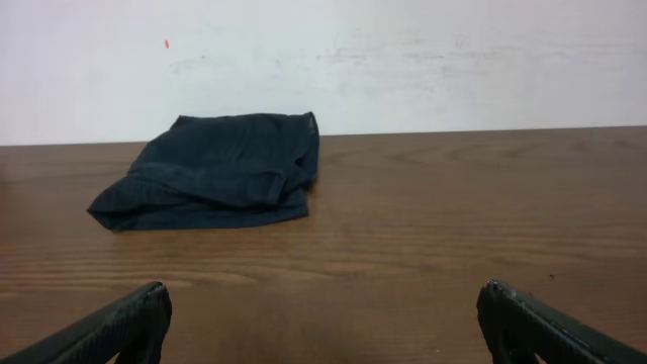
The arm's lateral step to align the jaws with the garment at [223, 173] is 12.7 centimetres to the left.
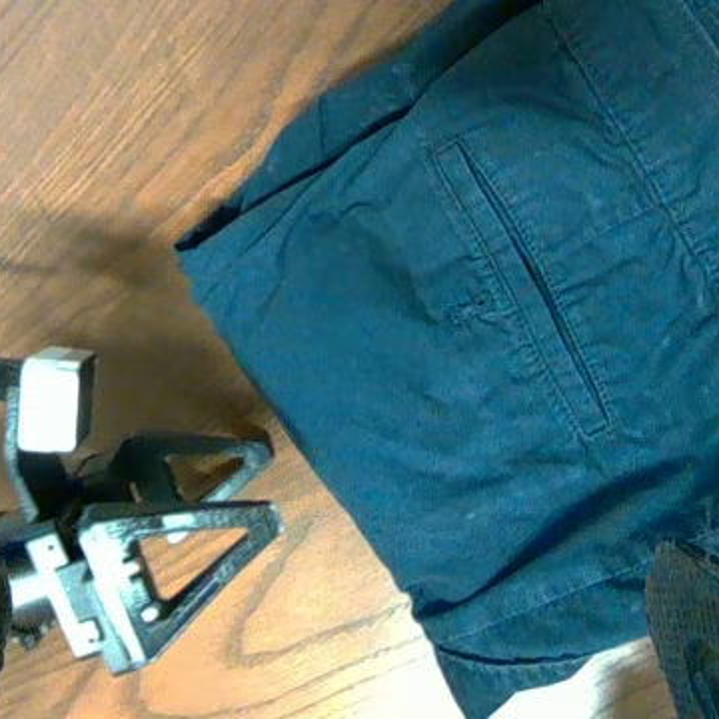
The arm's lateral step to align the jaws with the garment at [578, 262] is 10.2 centimetres to the right.
